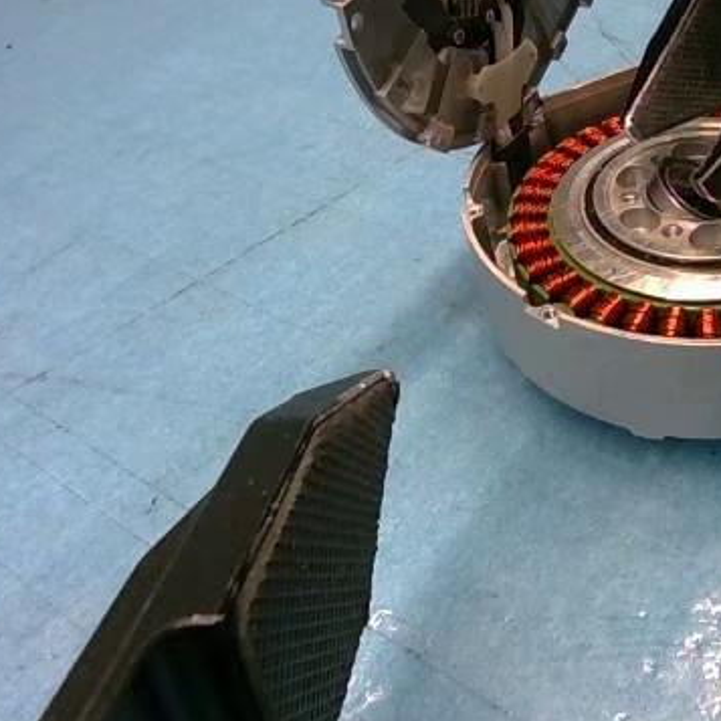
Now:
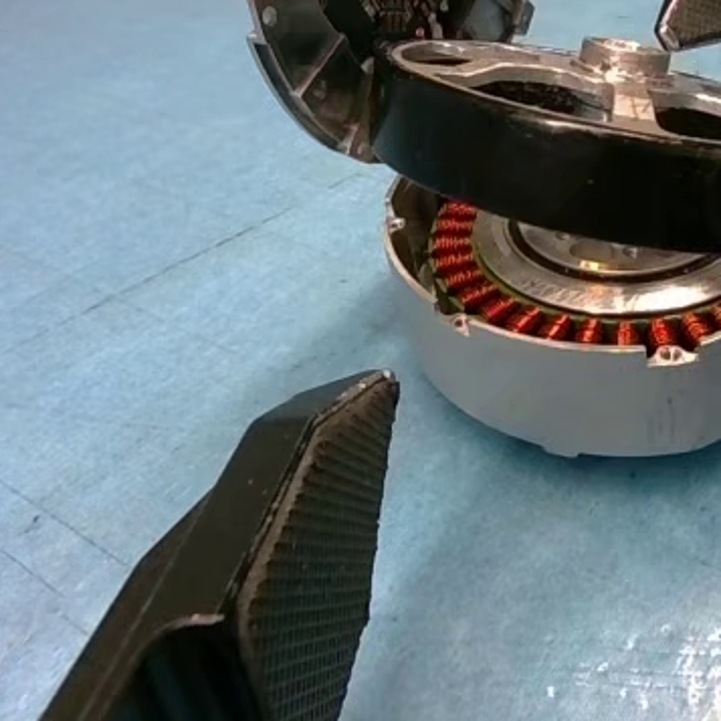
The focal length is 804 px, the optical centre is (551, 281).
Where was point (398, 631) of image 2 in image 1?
[500, 606]
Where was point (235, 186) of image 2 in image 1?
[303, 163]
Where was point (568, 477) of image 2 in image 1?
[651, 456]
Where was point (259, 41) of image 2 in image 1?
[346, 46]
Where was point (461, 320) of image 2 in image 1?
[549, 312]
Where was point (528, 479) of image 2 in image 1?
[613, 458]
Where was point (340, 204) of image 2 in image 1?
[407, 180]
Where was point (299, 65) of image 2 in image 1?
[382, 64]
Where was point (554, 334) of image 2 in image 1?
[638, 323]
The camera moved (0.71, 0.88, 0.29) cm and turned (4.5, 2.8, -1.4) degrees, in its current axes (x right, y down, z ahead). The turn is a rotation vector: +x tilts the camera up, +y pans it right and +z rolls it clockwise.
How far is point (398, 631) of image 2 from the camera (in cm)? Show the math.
Match in image 1: (500, 606)
Lens distortion: small
Without the rotation = (500, 606) rotated by (-4.5, -2.8, 1.4) degrees = (449, 682)
Shift in x = 449 - 398 = 51 px
Pixels from centre = 449 - 551 = -102 px
Depth = (focal length * move right - pixels from centre * move ahead) / shift = (804 * 0.71 - (-102) * 0.29) / 51 = (570.84 - (-29.58)) / 51 = 600.42 / 51 = 11.8 cm
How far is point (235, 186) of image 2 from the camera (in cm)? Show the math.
Match in image 1: (303, 163)
Lens distortion: small
Without the rotation = (303, 163) rotated by (-4.5, -2.8, 1.4) degrees = (264, 219)
Shift in y = 219 - 186 = 33 px
Pixels from centre = 219 - 281 = -62 px
Depth = (focal length * move down - pixels from centre * move ahead) / shift = (804 * 0.88 - (-62) * 0.29) / 33 = (707.52 - (-17.98)) / 33 = 725.5 / 33 = 22.0 cm
